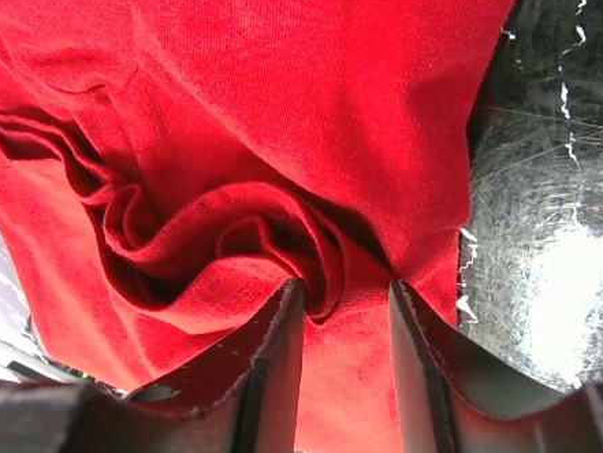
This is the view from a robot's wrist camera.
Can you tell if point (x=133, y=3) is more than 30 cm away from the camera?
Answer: Nope.
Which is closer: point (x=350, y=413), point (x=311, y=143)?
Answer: Point (x=311, y=143).
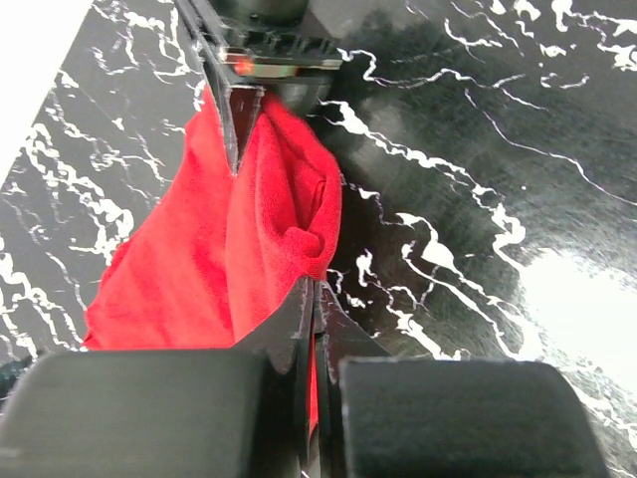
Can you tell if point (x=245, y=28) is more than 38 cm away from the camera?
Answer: Nope.
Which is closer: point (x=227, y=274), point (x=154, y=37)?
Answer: Point (x=227, y=274).
